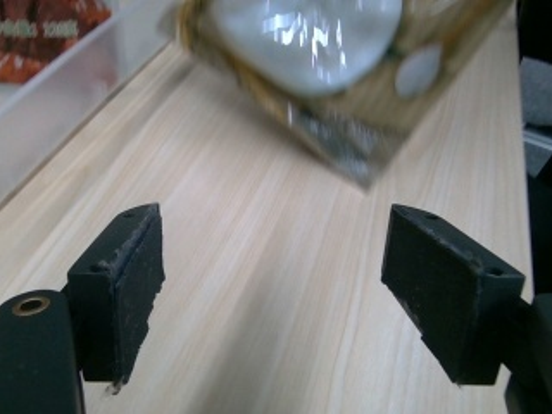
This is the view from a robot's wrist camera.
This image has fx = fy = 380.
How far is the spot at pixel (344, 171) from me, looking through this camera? Maybe 0.225 m.
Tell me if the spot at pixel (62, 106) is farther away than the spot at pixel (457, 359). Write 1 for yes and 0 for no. 1
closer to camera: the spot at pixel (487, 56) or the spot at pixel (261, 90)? The spot at pixel (261, 90), by the look of it.
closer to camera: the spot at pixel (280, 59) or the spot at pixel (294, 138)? The spot at pixel (280, 59) is closest.
